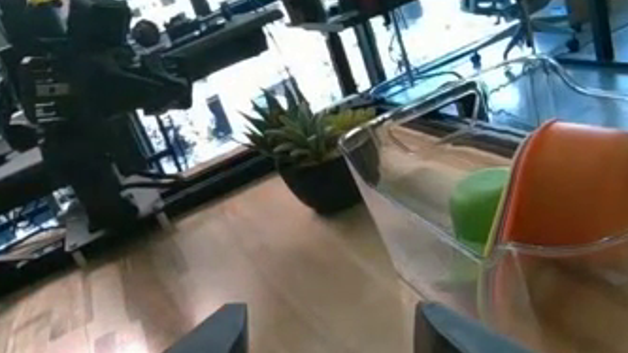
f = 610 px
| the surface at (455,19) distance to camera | 376.4 cm |
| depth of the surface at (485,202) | 43.1 cm |
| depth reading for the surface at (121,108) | 55.1 cm |
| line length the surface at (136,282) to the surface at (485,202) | 35.3 cm |
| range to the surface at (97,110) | 55.1 cm |
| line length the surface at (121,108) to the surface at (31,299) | 26.1 cm |
